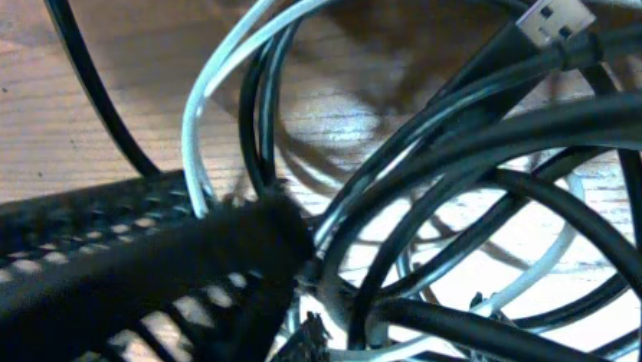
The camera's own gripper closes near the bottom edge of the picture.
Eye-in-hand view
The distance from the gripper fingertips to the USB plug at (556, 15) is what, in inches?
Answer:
Around 3.1 in.
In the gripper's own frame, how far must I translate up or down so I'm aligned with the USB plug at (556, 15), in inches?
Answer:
Up 2.5 in.
